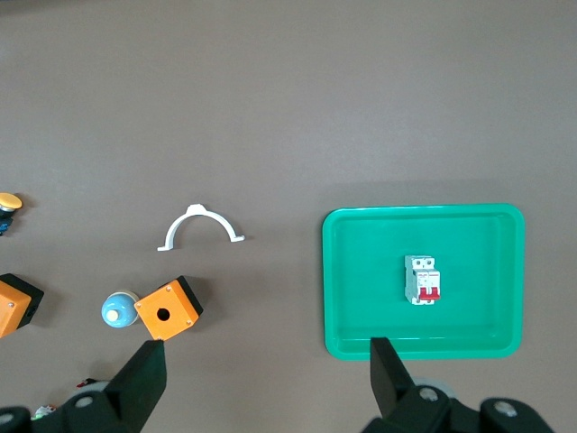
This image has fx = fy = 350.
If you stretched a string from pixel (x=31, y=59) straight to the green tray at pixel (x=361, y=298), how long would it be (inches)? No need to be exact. ~28 inches.
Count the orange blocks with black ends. Two orange blocks.
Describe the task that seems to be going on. A gripper seems to be sorting or moving small objects on a grey surface, possibly into or out of a tray.
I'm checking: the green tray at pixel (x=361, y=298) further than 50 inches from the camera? Nope.
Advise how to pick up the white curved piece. Grip it gently across the middle of its arch, where the flat tab is, and lift it straight up.
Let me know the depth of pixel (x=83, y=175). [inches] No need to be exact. ~24 inches.
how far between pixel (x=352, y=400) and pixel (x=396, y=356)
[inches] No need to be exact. ~23 inches.
